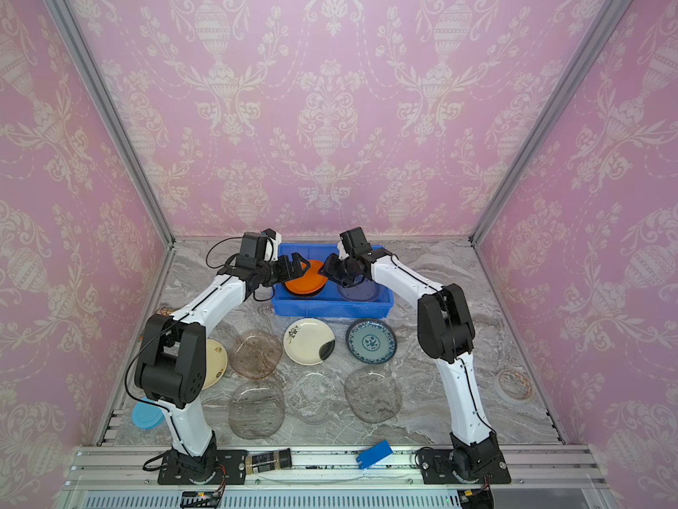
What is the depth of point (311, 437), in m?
0.801
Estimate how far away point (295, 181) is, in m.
1.076
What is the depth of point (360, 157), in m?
1.009
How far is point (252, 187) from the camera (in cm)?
109.4
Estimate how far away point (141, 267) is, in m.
1.088
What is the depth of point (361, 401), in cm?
85.3
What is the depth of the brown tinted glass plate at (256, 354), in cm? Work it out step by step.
Opposite edges: (237, 372), (274, 336)
True size: about 14.5 cm
Size in the image = sqrt((274 - 237)^2 + (372 - 336)^2) = 52 px
Focal length: about 320 px
Distance = focal length * true size / size in the image = 320 * 14.5 / 52 = 89.2 cm
